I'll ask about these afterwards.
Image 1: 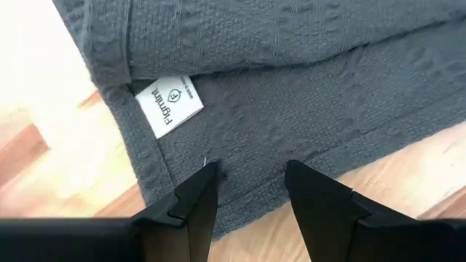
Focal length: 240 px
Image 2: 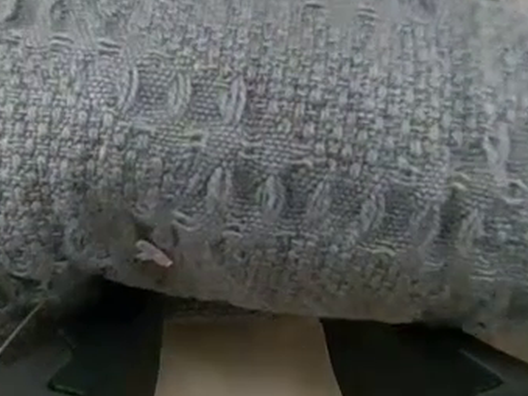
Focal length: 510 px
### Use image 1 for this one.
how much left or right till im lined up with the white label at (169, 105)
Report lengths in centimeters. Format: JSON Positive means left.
{"left_cm": 4.4}

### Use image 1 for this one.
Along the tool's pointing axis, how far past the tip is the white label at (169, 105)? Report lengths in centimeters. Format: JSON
{"estimate_cm": 2.2}

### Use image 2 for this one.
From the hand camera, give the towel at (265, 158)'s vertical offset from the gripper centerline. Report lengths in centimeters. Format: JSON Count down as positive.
{"down_cm": -3.8}

